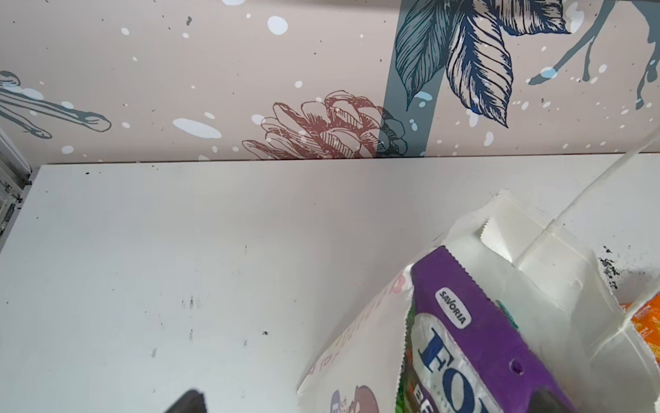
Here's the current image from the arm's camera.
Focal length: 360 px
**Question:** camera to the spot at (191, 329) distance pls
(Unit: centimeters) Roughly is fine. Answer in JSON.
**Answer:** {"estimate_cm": 45}

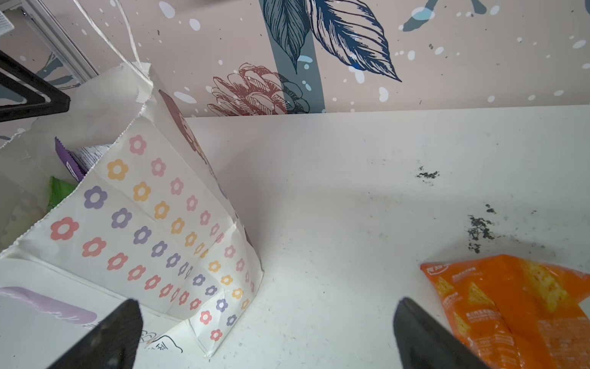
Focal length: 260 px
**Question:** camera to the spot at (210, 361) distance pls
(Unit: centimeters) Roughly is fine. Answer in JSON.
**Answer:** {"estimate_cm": 31}

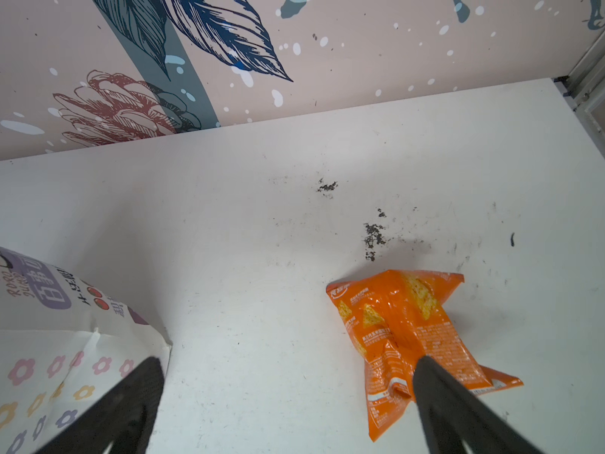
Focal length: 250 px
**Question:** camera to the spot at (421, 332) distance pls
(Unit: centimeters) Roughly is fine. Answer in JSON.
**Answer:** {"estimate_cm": 22}

